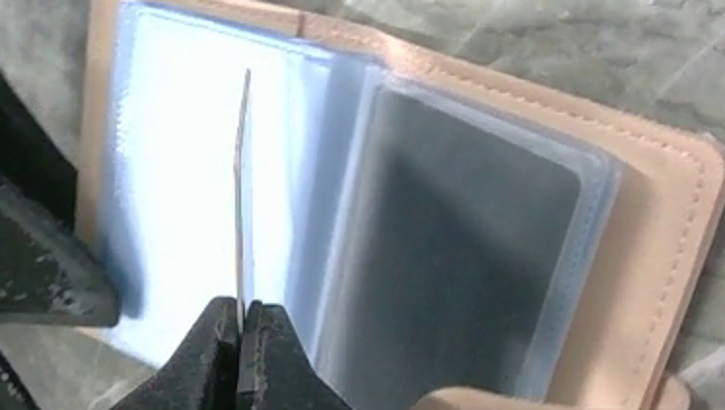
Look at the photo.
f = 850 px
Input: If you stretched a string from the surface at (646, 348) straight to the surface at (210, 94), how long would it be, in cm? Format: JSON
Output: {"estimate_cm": 11.0}
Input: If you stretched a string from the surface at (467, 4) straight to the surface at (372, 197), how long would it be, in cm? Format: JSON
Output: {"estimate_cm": 4.5}
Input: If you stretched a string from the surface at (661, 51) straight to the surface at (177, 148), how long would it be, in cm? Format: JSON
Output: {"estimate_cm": 11.3}
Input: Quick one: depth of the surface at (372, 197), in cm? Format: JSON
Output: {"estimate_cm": 18.5}
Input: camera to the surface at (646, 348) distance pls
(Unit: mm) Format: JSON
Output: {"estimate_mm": 150}
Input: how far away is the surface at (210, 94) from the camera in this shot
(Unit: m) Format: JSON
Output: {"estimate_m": 0.198}
